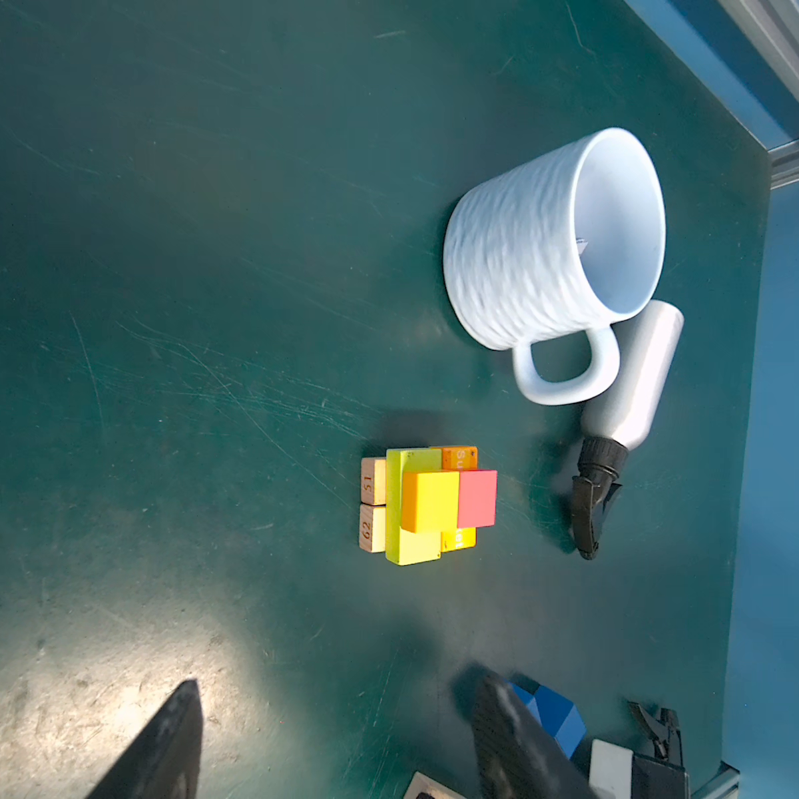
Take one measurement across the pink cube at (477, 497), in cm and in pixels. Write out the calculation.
True size ≈ 3.1 cm
Edge pixels: (476, 527), (479, 470)
Size in the image = √((479 − 476)² + (527 − 470)²) = 57 px
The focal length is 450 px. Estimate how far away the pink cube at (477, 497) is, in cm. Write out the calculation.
Depth = focal length × true size / size in the image = 450 × 3.1 / 57 = 24.5 cm
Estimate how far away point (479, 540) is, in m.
0.32
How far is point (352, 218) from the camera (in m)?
0.25
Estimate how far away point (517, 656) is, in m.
0.35
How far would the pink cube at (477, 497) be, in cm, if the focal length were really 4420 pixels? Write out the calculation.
Depth = focal length × true size / size in the image = 4420 × 3.1 / 57 = 240.4 cm
